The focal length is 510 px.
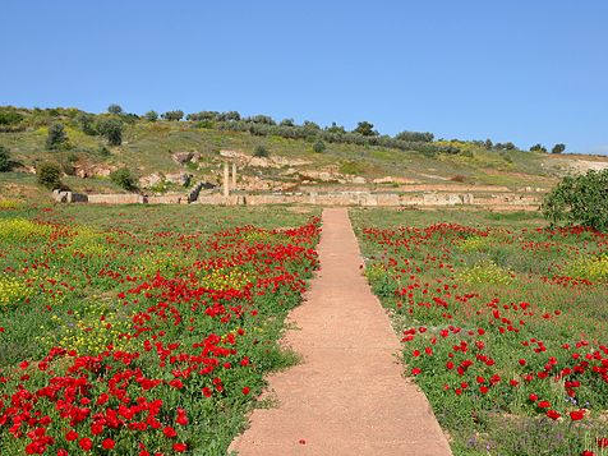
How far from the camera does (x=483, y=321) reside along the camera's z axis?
749 centimetres

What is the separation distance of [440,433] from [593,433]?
1.32 meters

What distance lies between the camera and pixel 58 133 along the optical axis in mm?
51281

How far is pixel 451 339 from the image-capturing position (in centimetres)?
661

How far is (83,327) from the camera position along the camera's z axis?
6284mm

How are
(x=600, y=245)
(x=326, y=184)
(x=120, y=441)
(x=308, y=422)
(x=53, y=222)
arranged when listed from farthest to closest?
1. (x=326, y=184)
2. (x=53, y=222)
3. (x=600, y=245)
4. (x=308, y=422)
5. (x=120, y=441)

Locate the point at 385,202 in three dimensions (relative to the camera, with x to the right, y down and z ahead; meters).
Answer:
(5.38, -1.68, 33.49)

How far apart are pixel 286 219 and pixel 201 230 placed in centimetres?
574

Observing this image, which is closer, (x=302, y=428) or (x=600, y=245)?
(x=302, y=428)

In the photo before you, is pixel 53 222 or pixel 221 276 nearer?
pixel 221 276

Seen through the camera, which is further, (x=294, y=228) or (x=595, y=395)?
(x=294, y=228)

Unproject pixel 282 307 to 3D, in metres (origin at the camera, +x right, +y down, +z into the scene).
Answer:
(-0.34, 1.30, 8.34)

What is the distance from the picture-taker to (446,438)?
431 centimetres

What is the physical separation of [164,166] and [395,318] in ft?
138

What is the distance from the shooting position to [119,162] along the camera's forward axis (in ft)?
147

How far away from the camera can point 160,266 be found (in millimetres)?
10645

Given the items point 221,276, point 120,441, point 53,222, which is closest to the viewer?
point 120,441

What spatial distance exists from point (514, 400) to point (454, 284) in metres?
5.13

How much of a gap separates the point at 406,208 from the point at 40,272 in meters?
22.4

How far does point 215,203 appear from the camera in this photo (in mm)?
33257

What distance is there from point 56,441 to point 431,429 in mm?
3007

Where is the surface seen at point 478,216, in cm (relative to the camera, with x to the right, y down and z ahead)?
(909, -59, 2619)

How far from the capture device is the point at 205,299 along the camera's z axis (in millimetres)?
7990
